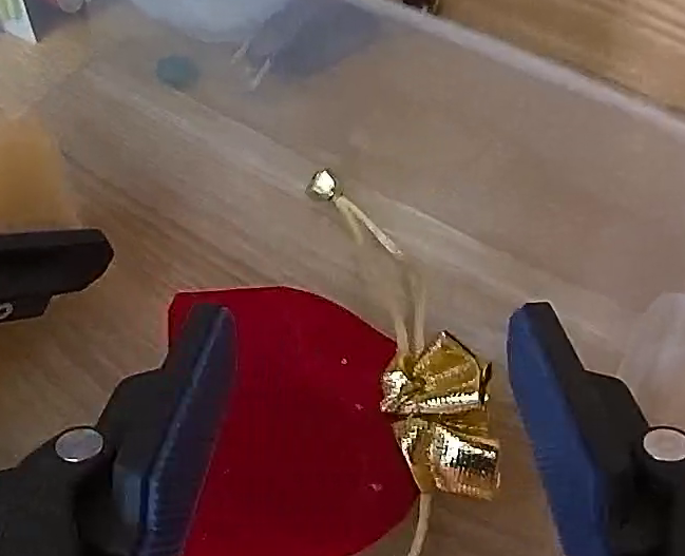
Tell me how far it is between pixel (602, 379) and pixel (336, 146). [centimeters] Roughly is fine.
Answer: 14 centimetres.
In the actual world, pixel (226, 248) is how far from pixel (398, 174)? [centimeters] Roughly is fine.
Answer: 6 centimetres.
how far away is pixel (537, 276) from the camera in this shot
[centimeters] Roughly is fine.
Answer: 20 centimetres.
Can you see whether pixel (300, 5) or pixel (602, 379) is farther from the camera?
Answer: Pixel (300, 5).
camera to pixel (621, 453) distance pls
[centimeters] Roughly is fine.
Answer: 8 centimetres.
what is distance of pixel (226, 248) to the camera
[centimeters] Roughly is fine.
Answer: 20 centimetres.
